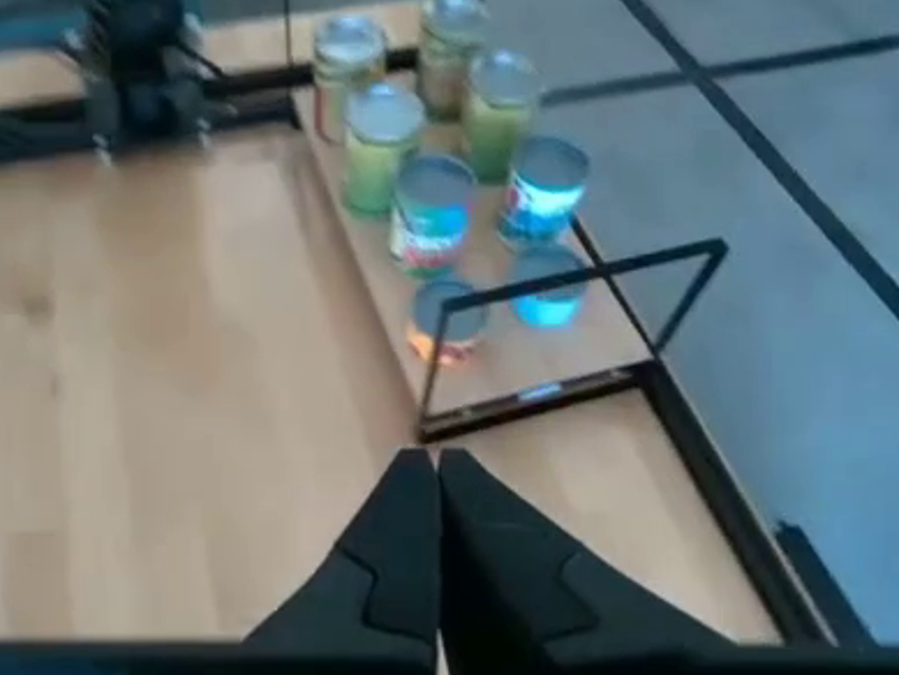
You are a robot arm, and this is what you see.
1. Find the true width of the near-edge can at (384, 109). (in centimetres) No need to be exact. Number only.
6
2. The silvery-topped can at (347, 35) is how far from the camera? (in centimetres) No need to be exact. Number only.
67
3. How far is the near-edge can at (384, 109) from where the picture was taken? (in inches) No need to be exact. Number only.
24
